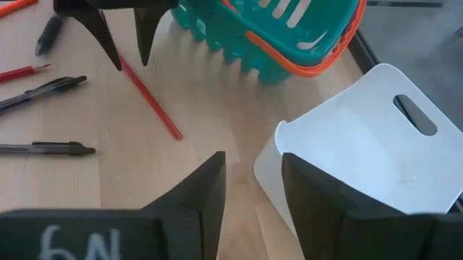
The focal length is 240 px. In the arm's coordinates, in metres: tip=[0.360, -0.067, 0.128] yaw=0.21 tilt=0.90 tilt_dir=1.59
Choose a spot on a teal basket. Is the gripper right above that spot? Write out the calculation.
Teal basket: pixel (322, 22)
Where the gripper would land: (209, 218)
Error right in the image ≈ 0.130 m
Error up in the image ≈ 0.241 m
Image right, in the arm's axes = (cos(yaw), sin(yaw)) = (cos(0.21), sin(0.21)) = (0.978, 0.208)
Image up, in the arm's axes = (-sin(yaw), cos(yaw)) = (-0.208, 0.978)
Move = error right × image right + error up × image up = 0.130 × (0.978, 0.208) + 0.241 × (-0.208, 0.978) = (0.077, 0.263) m
Goal = tip + move = (0.360, -0.067) + (0.077, 0.263) = (0.437, 0.196) m
Length of the move = √(0.077² + 0.263²) = 0.274 m
Lined up (within 0.02 m)? 0.274 ≥ 0.02, so no
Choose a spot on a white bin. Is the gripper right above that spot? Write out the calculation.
White bin: pixel (354, 136)
Where the gripper would land: (209, 218)
Error right in the image ≈ 0.188 m
Error up in the image ≈ 0.108 m
Image right, in the arm's axes = (cos(yaw), sin(yaw)) = (cos(0.21), sin(0.21)) = (0.978, 0.208)
Image up, in the arm's axes = (-sin(yaw), cos(yaw)) = (-0.208, 0.978)
Move = error right × image right + error up × image up = 0.188 × (0.978, 0.208) + 0.108 × (-0.208, 0.978) = (0.161, 0.145) m
Goal = tip + move = (0.360, -0.067) + (0.161, 0.145) = (0.521, 0.078) m
Length of the move = √(0.161² + 0.145²) = 0.217 m
Lined up (within 0.02 m)? 0.217 ≥ 0.02, so no
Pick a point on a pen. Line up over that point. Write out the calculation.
Pen: pixel (60, 85)
Where the gripper would land: (209, 218)
Error right in the image ≈ -0.161 m
Error up in the image ≈ 0.120 m
Image right, in the arm's axes = (cos(yaw), sin(yaw)) = (cos(0.21), sin(0.21)) = (0.978, 0.208)
Image up, in the arm's axes = (-sin(yaw), cos(yaw)) = (-0.208, 0.978)
Move = error right × image right + error up × image up = -0.161 × (0.978, 0.208) + 0.120 × (-0.208, 0.978) = (-0.182, 0.084) m
Goal = tip + move = (0.360, -0.067) + (-0.182, 0.084) = (0.178, 0.017) m
Length of the move = √((-0.182)² + 0.084²) = 0.200 m
Lined up to begin with (within 0.02 m)? 0.200 ≥ 0.02, so no
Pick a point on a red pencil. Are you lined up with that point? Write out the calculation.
Red pencil: pixel (142, 87)
Where the gripper would land: (209, 218)
Error right in the image ≈ -0.084 m
Error up in the image ≈ 0.135 m
Image right, in the arm's axes = (cos(yaw), sin(yaw)) = (cos(0.21), sin(0.21)) = (0.978, 0.208)
Image up, in the arm's axes = (-sin(yaw), cos(yaw)) = (-0.208, 0.978)
Move = error right × image right + error up × image up = -0.084 × (0.978, 0.208) + 0.135 × (-0.208, 0.978) = (-0.110, 0.115) m
Goal = tip + move = (0.360, -0.067) + (-0.110, 0.115) = (0.250, 0.048) m
Length of the move = √((-0.110)² + 0.115²) = 0.159 m
Lined up (within 0.02 m)? 0.159 ≥ 0.02, so no
